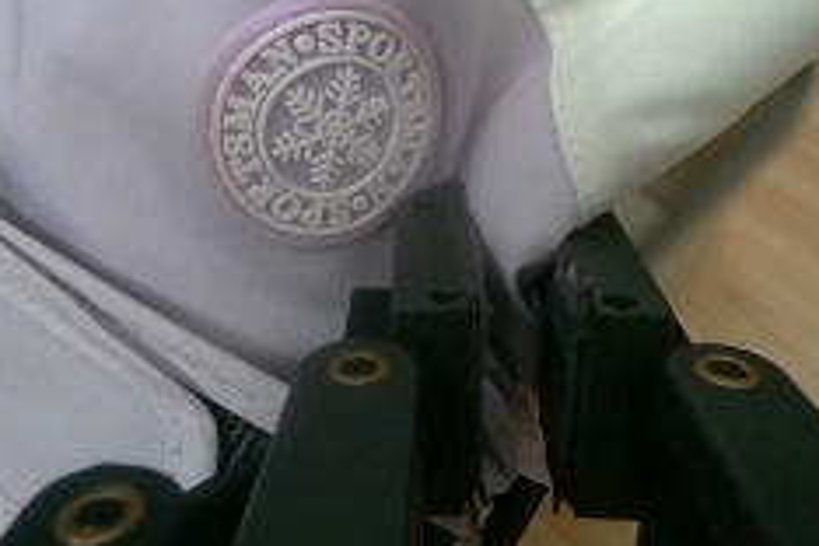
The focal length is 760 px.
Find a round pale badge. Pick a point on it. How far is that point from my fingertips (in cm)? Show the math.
Where the fingertips would meet: at (482, 260), depth ≈ 11.2 cm
Round pale badge: at (323, 113), depth ≈ 8.9 cm
Forward = object depth − fingertip depth = 8.9 − 11.2 = -2.3 cm
Right of the fingertips ≈ -2.0 cm
Down from the fingertips ≈ -1.8 cm
Straight-line distance = √(forward² + right² + down²) = √((-2.3)² + (-2.0)² + (-1.8)²) = 3.5 cm
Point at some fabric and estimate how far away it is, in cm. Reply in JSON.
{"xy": [316, 5], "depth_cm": 8.5}
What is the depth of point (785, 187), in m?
0.291
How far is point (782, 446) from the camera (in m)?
0.061
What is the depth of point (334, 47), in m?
0.087
